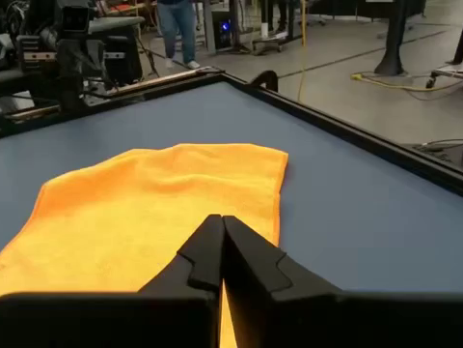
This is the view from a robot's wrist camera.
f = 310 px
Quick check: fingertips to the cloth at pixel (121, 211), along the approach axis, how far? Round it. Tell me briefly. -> The cloth at pixel (121, 211): 25 centimetres.
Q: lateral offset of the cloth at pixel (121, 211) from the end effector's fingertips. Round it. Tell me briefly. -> 10 centimetres to the left or so.
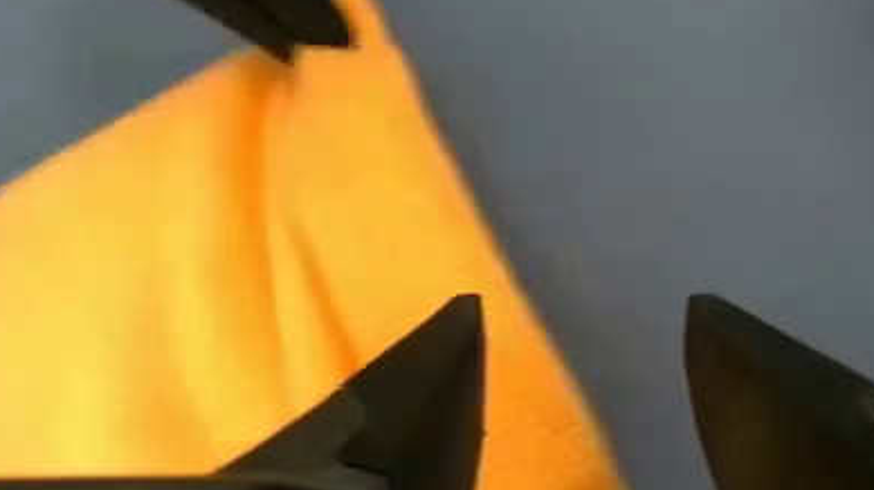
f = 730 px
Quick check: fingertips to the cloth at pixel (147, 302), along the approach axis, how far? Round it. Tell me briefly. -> The cloth: 6 centimetres.
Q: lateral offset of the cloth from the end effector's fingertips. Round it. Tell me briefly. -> 10 centimetres to the left or so.
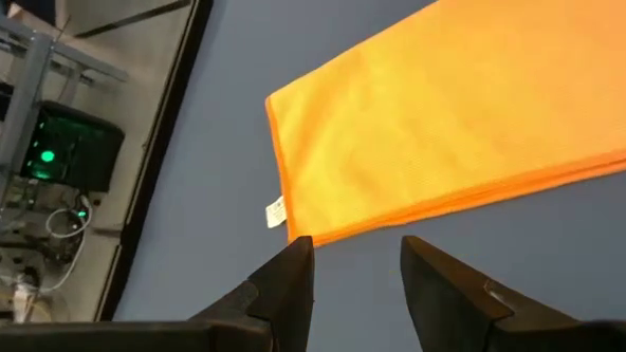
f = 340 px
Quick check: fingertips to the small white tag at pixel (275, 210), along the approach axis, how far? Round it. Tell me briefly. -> The small white tag at pixel (275, 210): 18 centimetres.
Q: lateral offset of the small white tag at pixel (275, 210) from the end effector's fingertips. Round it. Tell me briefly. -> 5 centimetres to the left or so.
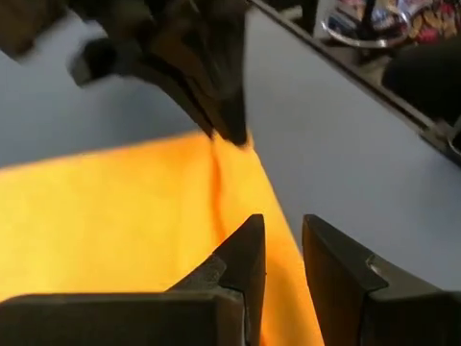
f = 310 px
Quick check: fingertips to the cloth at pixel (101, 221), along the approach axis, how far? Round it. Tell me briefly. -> The cloth at pixel (101, 221): 6 centimetres.
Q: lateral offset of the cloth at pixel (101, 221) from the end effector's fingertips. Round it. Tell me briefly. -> 10 centimetres to the left or so.
